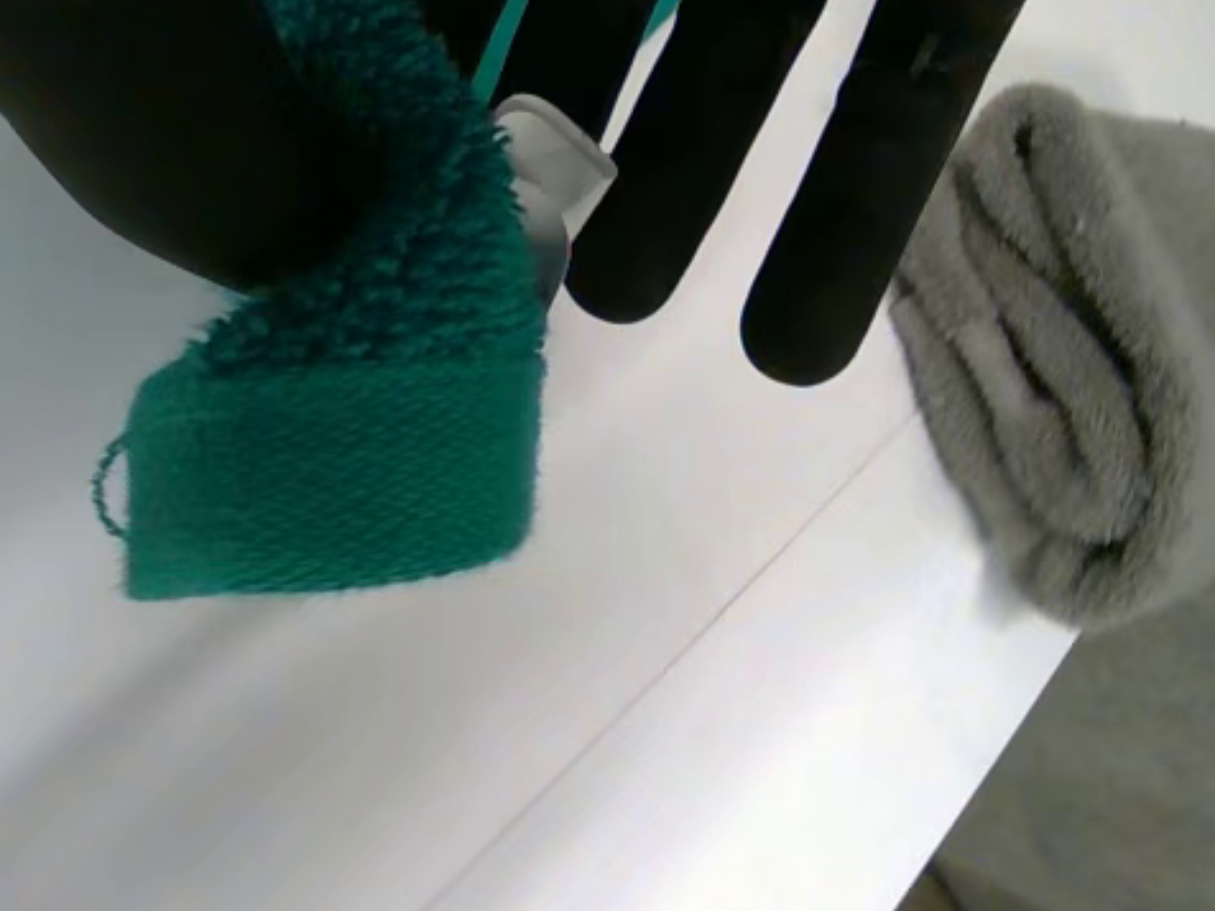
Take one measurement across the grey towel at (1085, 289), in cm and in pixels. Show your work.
True span ~ 17.9 cm
Endpoints: (1066, 93), (1119, 626)
Span in pixels = sqrt((1119 - 1066)**2 + (626 - 93)**2) = 536 px
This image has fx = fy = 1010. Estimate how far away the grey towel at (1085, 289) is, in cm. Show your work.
Depth = focal length * true span / span in pixels = 1010 * 17.9 / 536 = 33.7 cm
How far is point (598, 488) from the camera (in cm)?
30.2
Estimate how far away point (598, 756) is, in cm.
28.9
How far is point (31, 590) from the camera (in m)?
0.223
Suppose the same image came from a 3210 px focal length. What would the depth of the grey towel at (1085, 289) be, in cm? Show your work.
Depth = focal length * true span / span in pixels = 3210 * 17.9 / 536 = 107.2 cm
